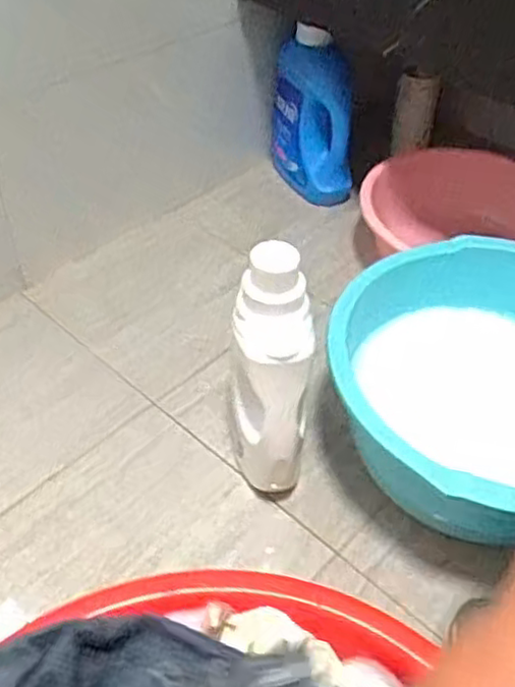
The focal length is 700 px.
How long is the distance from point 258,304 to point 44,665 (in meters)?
0.345

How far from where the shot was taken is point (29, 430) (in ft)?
2.771

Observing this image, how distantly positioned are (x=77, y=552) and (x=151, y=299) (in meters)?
0.390

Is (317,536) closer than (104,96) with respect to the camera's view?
Yes

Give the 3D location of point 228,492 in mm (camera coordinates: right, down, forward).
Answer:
(-32, 166, 789)

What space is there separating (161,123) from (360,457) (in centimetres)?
62.9

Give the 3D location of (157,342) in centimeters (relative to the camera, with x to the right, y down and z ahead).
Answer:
(-13.4, -0.2, 94.9)

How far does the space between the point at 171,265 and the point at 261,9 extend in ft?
1.311

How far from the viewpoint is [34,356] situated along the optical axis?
0.911 metres

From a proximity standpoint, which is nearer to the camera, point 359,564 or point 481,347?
point 359,564

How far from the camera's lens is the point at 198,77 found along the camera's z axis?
42.45 inches

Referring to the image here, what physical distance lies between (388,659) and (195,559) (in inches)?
11.00

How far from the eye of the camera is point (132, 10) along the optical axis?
1.043m

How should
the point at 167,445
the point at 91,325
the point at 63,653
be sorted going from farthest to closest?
the point at 91,325, the point at 167,445, the point at 63,653

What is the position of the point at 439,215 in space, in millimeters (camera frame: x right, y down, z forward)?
(293, -207, 1123)

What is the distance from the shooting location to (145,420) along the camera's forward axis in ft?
2.830

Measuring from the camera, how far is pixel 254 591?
53.1 centimetres

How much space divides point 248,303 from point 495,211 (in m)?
0.605

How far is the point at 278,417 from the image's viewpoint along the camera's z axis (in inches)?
28.21

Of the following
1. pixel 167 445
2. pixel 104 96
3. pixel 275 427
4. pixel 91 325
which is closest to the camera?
pixel 275 427

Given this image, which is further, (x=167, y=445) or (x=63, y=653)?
(x=167, y=445)

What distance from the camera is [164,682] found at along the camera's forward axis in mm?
410

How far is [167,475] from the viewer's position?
2.654 feet
